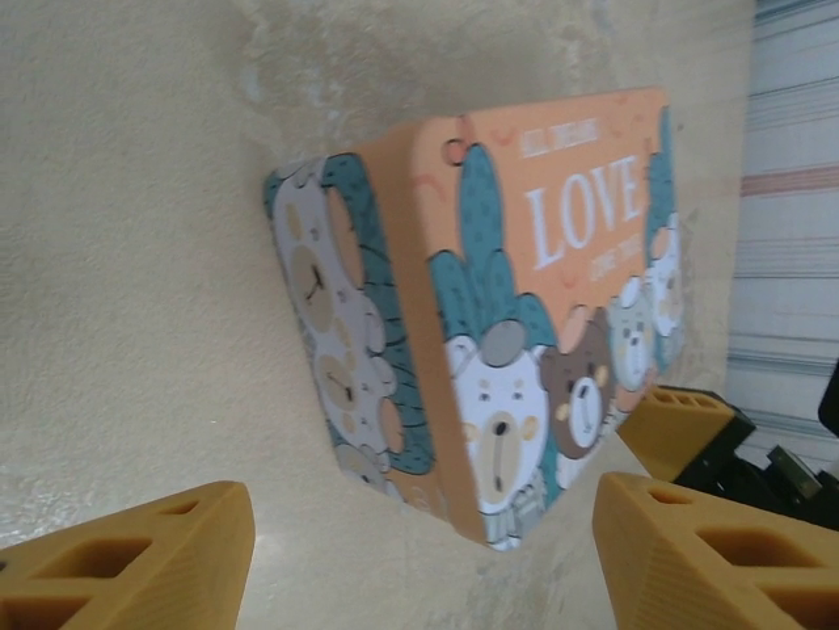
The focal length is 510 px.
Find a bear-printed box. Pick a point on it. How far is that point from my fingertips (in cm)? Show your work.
Where the fingertips would meet: at (418, 498), depth: about 9.4 cm
Bear-printed box: at (479, 259), depth: about 13.8 cm
Forward = object depth - fingertip depth = 13.8 - 9.4 = 4.4 cm
Right of the fingertips: about 1.7 cm
Down from the fingertips: about -4.8 cm
Total distance = sqrt(forward^2 + right^2 + down^2) = sqrt(4.4^2 + 1.7^2 + (-4.8)^2) = 6.7 cm
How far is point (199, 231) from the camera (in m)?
0.157
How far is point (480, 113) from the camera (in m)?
0.136
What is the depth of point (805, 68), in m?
0.626
